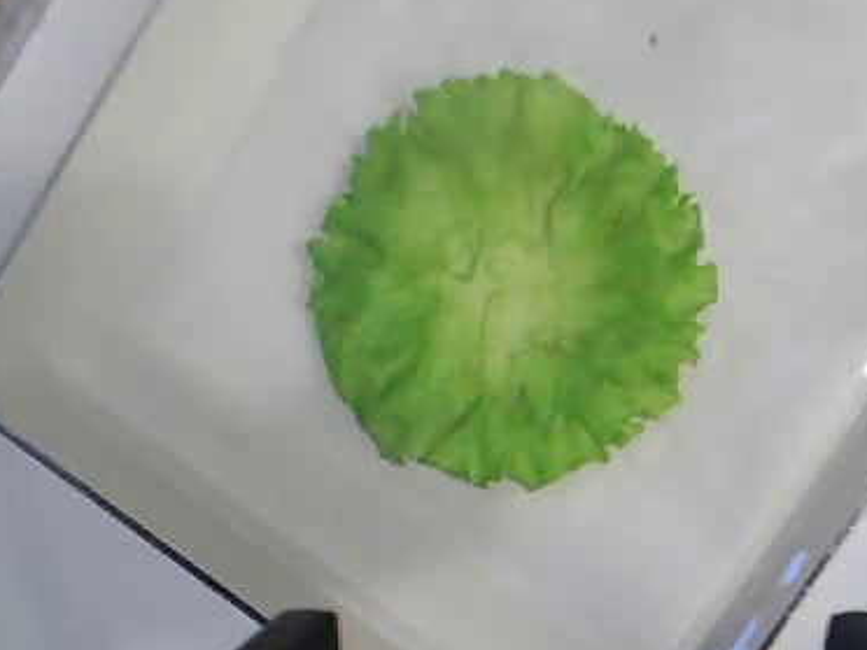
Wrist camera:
The lettuce near (516, 283) measures 11.4 cm across.
